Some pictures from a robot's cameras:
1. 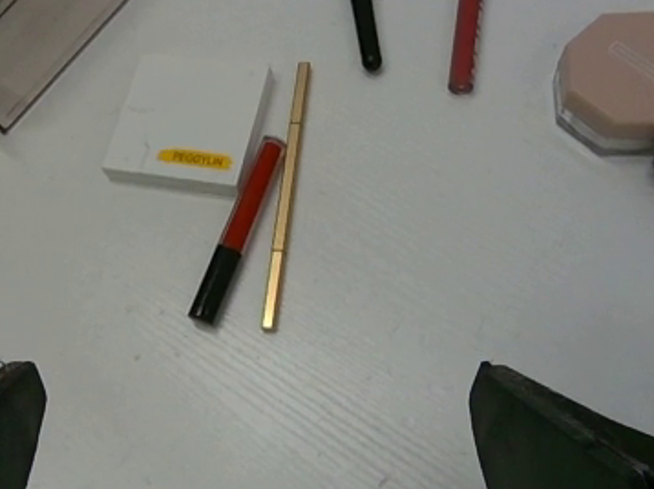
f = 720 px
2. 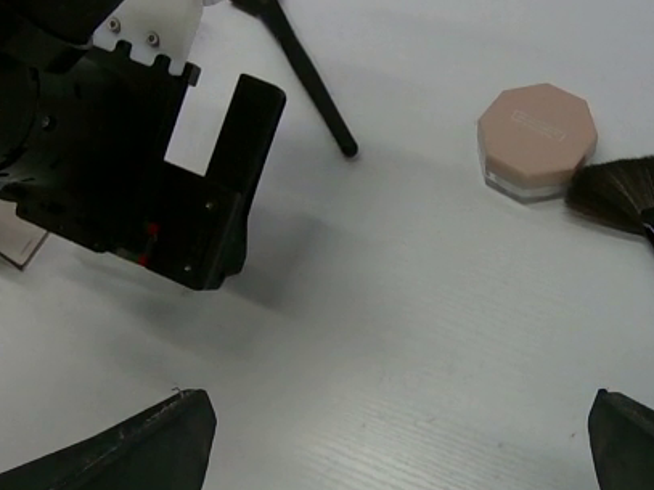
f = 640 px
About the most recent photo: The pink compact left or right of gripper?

right

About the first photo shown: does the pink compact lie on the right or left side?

right

